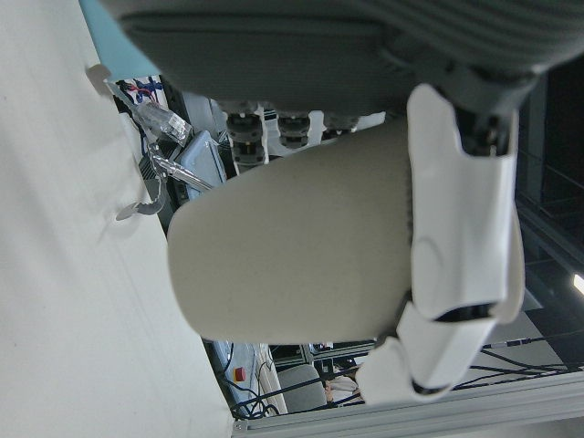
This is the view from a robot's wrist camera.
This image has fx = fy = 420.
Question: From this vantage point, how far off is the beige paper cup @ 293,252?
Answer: 10.7 centimeters

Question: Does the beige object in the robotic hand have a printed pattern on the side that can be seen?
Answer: No, the visible side looks plain and smooth, with no printed pattern.

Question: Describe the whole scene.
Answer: A robotic hand with white and dark grey parts holds a smooth beige object close to the camera, beside a pale flat surface. Behind it is a cluttered workspace with cables, metal framing and assorted equipment. A bright light shows at the right edge, and the view is tilted.

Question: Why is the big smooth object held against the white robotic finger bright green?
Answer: It isn't green; it is a plain beige or cream colour.

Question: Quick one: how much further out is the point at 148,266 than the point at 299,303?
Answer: 37.4 centimeters

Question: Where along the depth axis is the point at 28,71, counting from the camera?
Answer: 33.7 centimeters

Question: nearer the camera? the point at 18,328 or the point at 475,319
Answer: the point at 475,319

